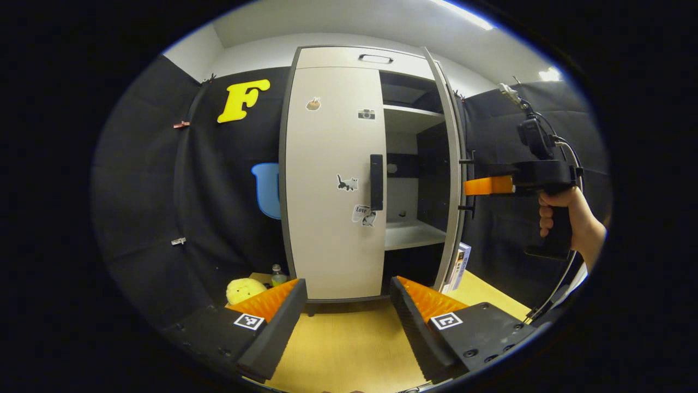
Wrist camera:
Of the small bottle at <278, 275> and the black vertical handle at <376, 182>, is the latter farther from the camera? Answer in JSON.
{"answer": false}
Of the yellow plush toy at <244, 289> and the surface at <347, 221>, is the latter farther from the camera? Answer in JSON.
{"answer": false}
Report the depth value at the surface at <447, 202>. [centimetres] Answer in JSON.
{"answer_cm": 54.1}
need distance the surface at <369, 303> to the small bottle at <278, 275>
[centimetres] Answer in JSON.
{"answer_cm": 39.4}
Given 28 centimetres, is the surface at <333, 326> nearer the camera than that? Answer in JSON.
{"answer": false}
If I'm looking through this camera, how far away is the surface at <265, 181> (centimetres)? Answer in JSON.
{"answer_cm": 77.7}
